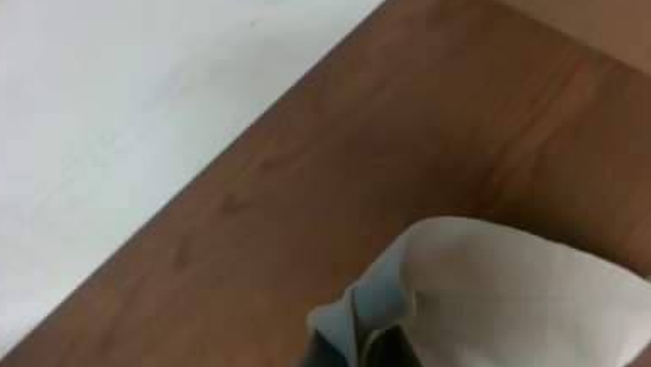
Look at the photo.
Input: The spot at (376, 322) or the white painted board seen at (122, 110): which one is farther away from the camera?
a. the white painted board seen at (122, 110) b. the spot at (376, 322)
Output: a
Input: Work out whether the spot at (7, 153) or the spot at (22, 320) is the more distant one.
a. the spot at (22, 320) b. the spot at (7, 153)
Output: a
Input: Guess how far the spot at (217, 308) is from the lens.
a. 2.767 m b. 1.087 m c. 1.734 m d. 0.681 m
Output: d
Input: please estimate depth for the spot at (626, 237)
a. 0.101 m b. 0.545 m c. 0.310 m d. 0.177 m
Output: b
Input: Please determine how far apart the spot at (217, 308) and the white painted board seen at (122, 110) are.
a. 0.166 m b. 0.411 m c. 0.261 m d. 0.105 m
Output: c
Input: So how far away from us is the spot at (465, 53) in this picture?
a. 1.549 m b. 7.287 m c. 0.714 m d. 3.359 m
Output: c
Input: What depth does the camera see the spot at (567, 158) at?
a. 2.763 m b. 0.603 m c. 5.918 m d. 1.290 m
Output: b
Input: What distance separates the spot at (465, 53) from the spot at (22, 320)?
a. 0.321 m b. 0.680 m
Output: b
